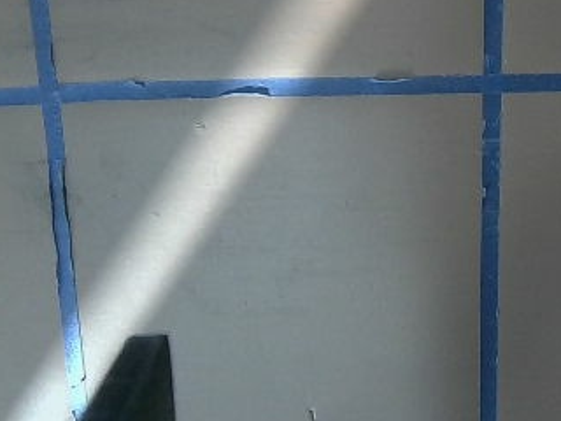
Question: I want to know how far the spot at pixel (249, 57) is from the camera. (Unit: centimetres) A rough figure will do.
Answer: In camera coordinates, the spot at pixel (249, 57) has a depth of 43 cm.

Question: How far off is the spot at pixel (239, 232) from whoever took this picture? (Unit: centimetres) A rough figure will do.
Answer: The estimated depth of the spot at pixel (239, 232) from the camera is 46 cm.

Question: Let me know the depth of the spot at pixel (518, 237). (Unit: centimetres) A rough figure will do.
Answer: The spot at pixel (518, 237) is at a depth of 44 cm.

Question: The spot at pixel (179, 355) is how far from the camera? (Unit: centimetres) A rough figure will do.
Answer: The spot at pixel (179, 355) is at a depth of 48 cm.

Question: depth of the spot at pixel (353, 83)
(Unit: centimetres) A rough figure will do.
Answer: The distance between the camera and the spot at pixel (353, 83) comes out to 42 cm.

